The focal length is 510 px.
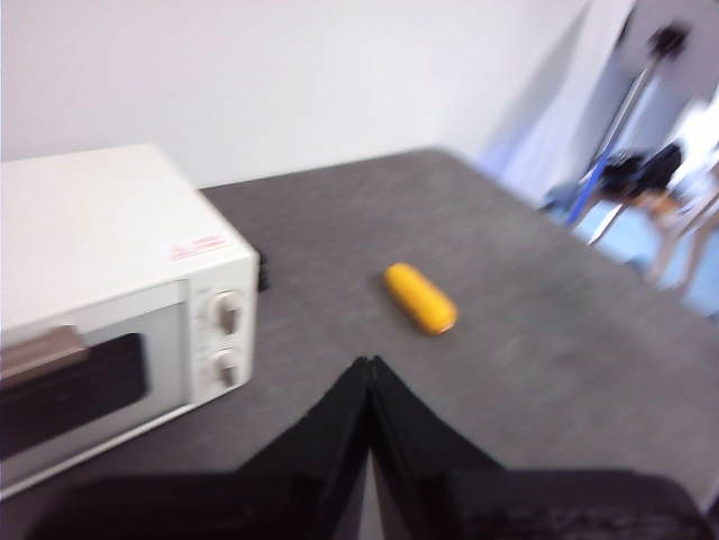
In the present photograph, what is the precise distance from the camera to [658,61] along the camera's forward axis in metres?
1.191

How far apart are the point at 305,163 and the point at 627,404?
0.671 meters

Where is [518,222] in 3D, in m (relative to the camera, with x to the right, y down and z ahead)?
(0.291, -0.094, 0.988)

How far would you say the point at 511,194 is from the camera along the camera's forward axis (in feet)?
3.538

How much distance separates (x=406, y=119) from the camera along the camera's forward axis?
108.1 centimetres

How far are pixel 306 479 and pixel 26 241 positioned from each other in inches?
16.32

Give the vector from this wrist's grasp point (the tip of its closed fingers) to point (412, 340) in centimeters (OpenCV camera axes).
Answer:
(5.9, 6.4, 55.9)

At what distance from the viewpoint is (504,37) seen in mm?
1120

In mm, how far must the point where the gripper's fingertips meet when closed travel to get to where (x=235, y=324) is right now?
351

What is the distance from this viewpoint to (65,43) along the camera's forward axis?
61.7 cm

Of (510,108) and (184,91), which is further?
(510,108)

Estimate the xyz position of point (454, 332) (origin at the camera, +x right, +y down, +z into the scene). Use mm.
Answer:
(120, 86, 711)

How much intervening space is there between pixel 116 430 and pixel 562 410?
19.73 inches

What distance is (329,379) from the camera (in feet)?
1.981

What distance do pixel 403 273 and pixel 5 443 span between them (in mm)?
494

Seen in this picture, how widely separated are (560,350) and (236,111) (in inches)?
24.16

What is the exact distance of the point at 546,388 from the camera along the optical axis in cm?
66.1

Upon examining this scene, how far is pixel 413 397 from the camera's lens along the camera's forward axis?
0.345 ft

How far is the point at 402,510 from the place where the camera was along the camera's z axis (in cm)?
8.2

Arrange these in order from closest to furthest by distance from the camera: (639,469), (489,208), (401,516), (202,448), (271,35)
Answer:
(401,516) < (202,448) < (639,469) < (271,35) < (489,208)

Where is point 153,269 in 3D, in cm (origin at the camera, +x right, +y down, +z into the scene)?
(-16.4, -0.1, 39.1)

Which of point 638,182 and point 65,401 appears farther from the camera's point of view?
point 638,182

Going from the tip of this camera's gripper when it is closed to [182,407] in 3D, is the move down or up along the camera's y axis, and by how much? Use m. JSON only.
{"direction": "down", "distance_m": 0.104}

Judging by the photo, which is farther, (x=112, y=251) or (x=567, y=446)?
(x=567, y=446)

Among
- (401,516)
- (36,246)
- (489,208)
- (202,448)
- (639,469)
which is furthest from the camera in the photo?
(489,208)

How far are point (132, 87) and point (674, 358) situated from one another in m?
0.865

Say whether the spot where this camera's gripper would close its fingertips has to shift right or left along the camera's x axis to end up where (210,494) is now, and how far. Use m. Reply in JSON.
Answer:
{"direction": "left", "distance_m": 0.018}
